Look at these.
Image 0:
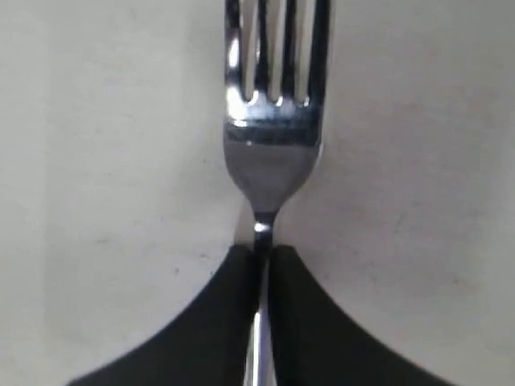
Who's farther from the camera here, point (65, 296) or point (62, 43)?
Point (65, 296)
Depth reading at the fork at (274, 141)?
Around 0.104 meters
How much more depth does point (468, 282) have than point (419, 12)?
Around 0.021 meters
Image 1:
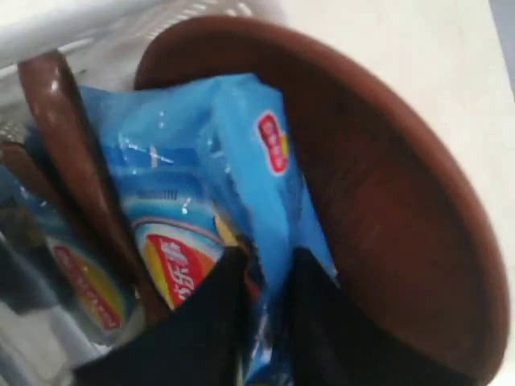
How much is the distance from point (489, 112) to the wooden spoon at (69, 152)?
Around 0.322 meters
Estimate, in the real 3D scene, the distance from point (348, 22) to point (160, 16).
Around 0.114 meters
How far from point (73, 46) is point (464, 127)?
Around 0.277 meters
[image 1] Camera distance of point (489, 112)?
Around 0.323 meters
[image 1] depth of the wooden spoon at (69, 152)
Around 0.117 meters
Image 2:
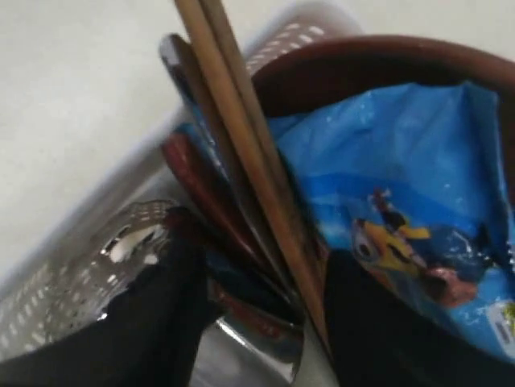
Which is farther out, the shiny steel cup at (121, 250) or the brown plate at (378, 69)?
The shiny steel cup
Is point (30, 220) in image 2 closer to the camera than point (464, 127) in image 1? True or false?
True
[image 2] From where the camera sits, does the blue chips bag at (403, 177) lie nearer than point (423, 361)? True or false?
False
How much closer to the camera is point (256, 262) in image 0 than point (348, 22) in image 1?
0.113 meters
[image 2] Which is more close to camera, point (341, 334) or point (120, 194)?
Point (341, 334)
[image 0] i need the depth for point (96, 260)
Around 0.134 meters
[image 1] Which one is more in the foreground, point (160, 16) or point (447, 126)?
Point (160, 16)
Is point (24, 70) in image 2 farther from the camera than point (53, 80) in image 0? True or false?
True
